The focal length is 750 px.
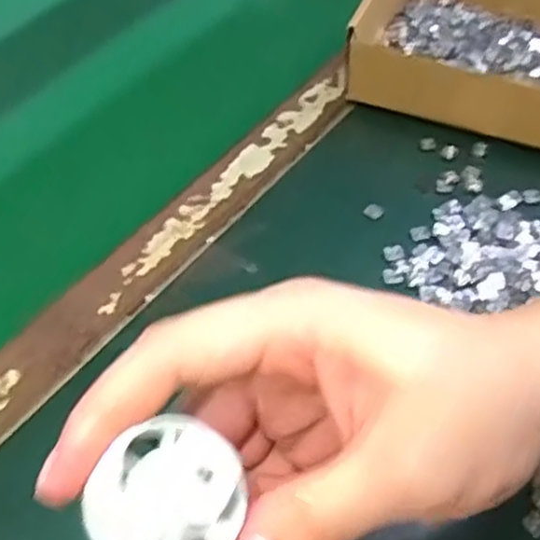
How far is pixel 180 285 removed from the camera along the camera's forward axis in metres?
0.424

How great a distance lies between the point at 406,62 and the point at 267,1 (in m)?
0.262

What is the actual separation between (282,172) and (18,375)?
205 millimetres

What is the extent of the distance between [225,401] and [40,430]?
0.563 feet

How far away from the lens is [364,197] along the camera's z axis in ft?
1.519

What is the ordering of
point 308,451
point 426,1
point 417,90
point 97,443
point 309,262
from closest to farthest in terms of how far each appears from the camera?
point 97,443 → point 308,451 → point 309,262 → point 417,90 → point 426,1

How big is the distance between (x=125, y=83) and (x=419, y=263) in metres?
0.357

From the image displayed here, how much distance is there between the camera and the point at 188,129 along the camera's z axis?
2.287 ft

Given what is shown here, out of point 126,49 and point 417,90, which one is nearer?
point 417,90

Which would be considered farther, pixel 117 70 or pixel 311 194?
pixel 117 70

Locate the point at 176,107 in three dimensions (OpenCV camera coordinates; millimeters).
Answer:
(-85, -148, 690)

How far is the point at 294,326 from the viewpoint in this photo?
0.673 ft

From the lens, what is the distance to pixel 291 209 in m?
0.456

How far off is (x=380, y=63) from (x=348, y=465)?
0.337 m

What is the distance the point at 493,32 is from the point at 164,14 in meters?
0.292

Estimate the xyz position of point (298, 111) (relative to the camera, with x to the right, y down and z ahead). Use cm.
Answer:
(2.0, -10.8, 51.3)

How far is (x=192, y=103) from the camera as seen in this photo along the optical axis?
69.7 cm

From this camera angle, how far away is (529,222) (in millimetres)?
443

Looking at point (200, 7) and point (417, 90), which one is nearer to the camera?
point (417, 90)

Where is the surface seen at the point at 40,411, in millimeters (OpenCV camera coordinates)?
(-115, 71, 375)

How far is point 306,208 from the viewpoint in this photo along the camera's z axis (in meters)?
0.457

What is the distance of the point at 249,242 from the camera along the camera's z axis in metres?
0.444

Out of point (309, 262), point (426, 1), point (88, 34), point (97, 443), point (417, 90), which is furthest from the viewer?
point (88, 34)
